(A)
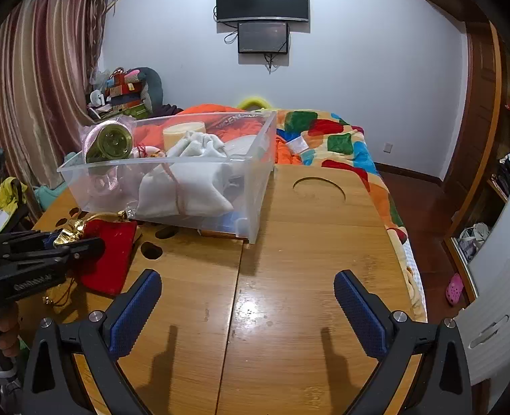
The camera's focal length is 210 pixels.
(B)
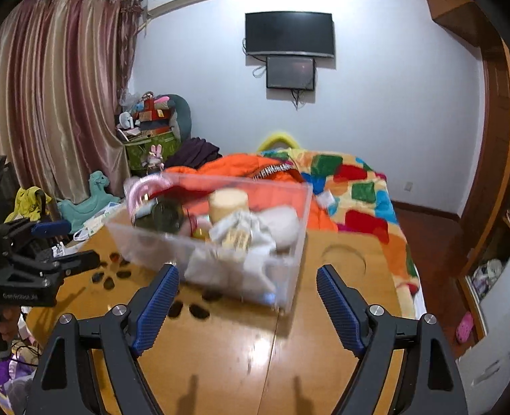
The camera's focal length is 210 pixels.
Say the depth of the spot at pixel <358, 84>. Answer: about 1.349 meters
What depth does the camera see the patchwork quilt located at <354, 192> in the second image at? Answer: about 0.714 meters
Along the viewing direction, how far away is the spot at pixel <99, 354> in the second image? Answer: about 0.134 meters
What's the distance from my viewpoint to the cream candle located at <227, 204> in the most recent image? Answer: about 0.255 meters
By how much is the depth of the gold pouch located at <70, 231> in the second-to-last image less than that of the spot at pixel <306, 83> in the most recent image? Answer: 1.266 meters
